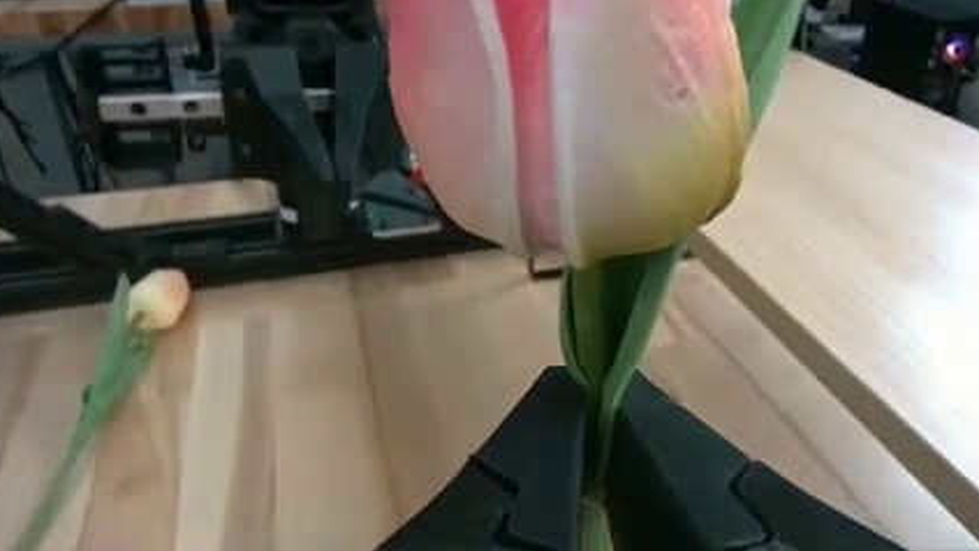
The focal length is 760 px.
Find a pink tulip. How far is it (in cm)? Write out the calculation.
Location: (568, 75)
Opposite edges: (391, 71), (737, 52)
Size in the image = sqrt((737 - 391)**2 + (71 - 52)**2) = 347 px
Actual size ~ 4.1 cm
Depth = focal length * actual size / size in the image = 760 * 4.1 / 347 = 9.0 cm
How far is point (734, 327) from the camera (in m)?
0.485
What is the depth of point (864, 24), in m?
3.295
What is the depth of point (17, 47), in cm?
127.2
